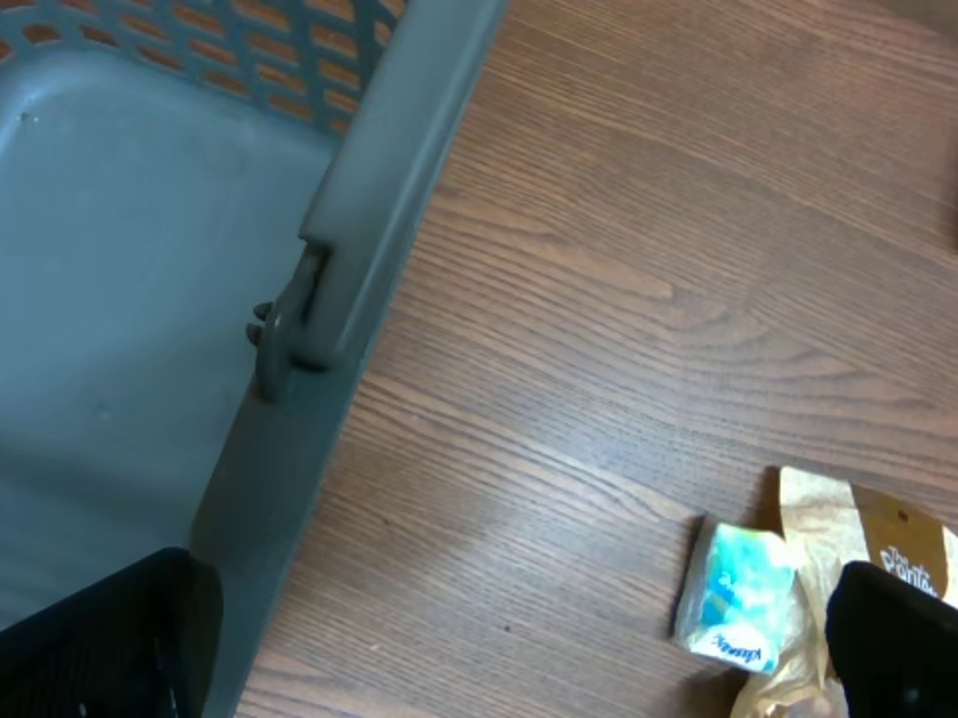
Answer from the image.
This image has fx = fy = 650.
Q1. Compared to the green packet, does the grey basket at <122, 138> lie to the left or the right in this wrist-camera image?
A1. left

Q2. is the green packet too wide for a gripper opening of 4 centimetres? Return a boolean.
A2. true

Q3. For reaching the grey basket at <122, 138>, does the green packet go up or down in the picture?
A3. up

